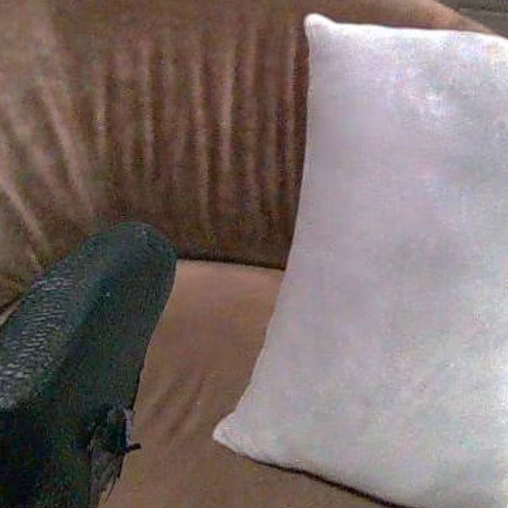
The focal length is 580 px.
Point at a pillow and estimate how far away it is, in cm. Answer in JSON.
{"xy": [432, 268], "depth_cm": 48.2}
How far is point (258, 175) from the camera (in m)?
0.728
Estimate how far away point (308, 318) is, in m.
0.522
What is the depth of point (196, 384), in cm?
60.7
